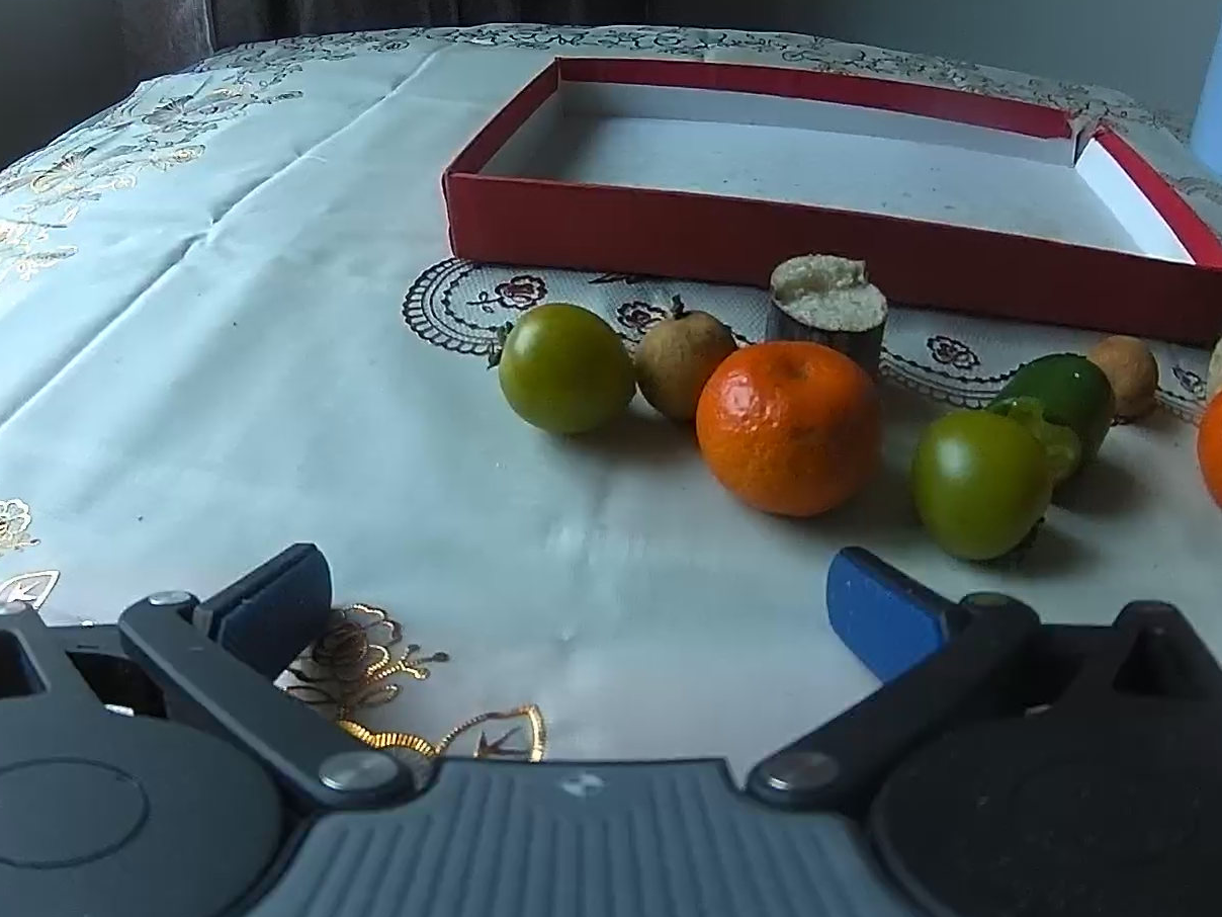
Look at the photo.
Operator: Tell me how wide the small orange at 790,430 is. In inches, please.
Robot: About 1.7in.
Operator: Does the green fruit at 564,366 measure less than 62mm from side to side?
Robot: Yes.
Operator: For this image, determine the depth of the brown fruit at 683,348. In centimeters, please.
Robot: About 19.6cm.
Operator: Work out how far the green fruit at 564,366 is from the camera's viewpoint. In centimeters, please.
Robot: About 18.5cm.
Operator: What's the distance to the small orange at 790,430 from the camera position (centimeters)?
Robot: About 16.1cm.
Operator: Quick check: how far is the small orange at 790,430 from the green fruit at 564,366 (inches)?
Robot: About 2.2in.
